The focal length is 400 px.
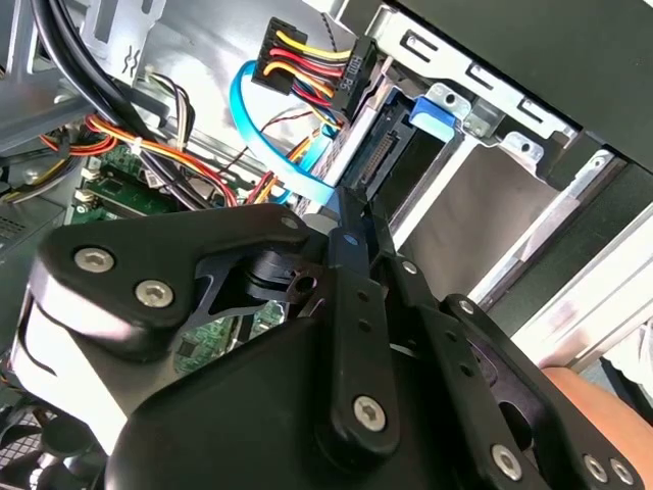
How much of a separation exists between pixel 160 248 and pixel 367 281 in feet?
0.161

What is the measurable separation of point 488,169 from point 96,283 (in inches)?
9.34

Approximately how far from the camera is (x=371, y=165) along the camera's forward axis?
0.165 metres

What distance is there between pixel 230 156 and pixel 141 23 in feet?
0.384

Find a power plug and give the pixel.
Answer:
[311,65]

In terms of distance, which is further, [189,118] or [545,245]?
[189,118]

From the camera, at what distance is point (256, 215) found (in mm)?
109

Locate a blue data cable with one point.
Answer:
(252, 135)

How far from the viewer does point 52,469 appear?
309 millimetres

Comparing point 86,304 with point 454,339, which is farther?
point 454,339

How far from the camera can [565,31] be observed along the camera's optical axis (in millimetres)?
120

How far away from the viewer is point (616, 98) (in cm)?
12.9

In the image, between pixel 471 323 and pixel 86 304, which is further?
pixel 471 323

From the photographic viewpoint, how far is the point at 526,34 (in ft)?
0.396

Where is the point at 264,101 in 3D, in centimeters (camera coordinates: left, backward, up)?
(4.5, -30.0, 10.5)

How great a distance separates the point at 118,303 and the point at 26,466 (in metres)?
0.353

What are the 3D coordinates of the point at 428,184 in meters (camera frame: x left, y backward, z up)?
(-0.043, -0.168, 0.024)

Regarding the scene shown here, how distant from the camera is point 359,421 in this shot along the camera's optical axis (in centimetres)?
6.2

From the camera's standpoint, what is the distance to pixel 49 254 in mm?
67
